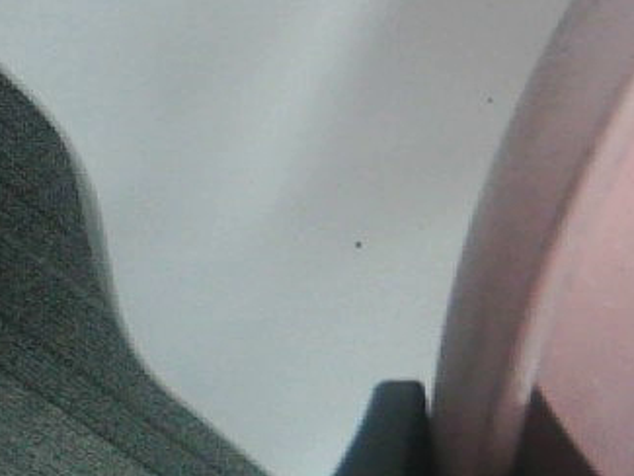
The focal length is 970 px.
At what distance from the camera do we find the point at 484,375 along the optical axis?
0.091 m

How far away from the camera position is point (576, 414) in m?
0.120

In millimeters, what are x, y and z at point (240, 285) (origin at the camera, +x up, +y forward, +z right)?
(-10, 203, -15)

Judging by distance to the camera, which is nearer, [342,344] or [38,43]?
[38,43]

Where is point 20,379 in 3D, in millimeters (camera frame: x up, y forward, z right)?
(-135, 994, -282)

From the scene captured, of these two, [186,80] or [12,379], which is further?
[12,379]

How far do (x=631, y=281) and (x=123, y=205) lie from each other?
10.4cm

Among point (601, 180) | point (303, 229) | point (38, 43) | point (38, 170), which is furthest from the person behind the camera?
point (38, 170)

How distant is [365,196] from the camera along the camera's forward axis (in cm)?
20.3

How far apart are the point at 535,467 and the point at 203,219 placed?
117 millimetres

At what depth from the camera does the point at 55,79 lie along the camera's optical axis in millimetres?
176

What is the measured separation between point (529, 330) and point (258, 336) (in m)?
0.128

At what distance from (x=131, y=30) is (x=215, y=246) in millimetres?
46

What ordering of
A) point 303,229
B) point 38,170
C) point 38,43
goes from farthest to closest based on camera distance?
point 38,170 → point 303,229 → point 38,43

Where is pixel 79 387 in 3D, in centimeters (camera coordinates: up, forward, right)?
(-14.8, 102.1, -23.4)

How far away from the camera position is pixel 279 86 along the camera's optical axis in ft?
0.626

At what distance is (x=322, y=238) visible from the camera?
0.204 metres

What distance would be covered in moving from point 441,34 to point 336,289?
0.058 metres

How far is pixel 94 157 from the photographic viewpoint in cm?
18.3

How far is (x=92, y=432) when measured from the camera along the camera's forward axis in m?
1.048

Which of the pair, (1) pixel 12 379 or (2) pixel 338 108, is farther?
(1) pixel 12 379

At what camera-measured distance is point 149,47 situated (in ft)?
0.591
